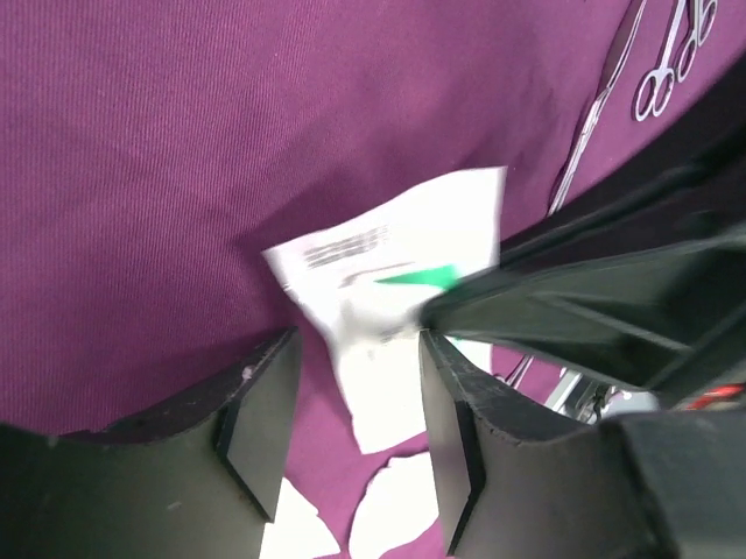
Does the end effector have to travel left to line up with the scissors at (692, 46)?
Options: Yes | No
No
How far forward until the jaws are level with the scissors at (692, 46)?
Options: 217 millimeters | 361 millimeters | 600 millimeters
217 millimeters
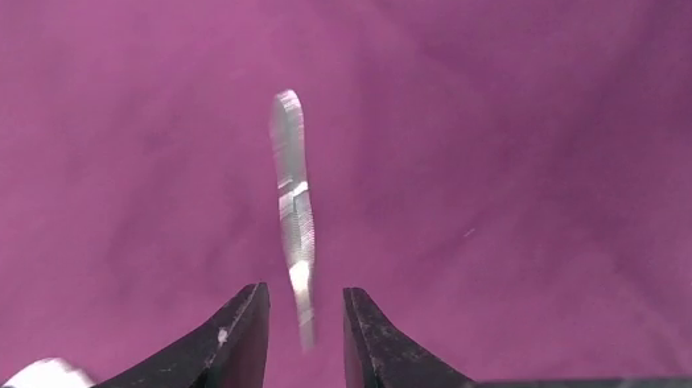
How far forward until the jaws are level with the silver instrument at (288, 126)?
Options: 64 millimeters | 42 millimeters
64 millimeters
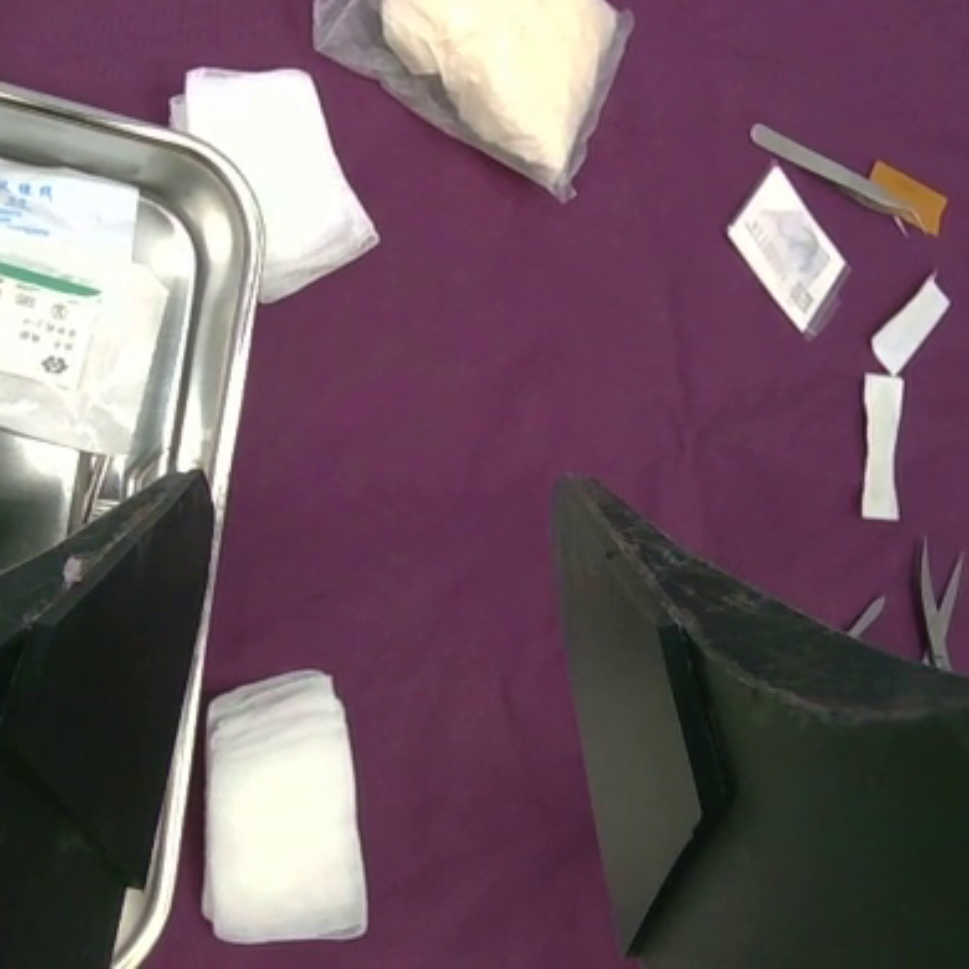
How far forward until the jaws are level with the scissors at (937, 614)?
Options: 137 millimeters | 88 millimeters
137 millimeters
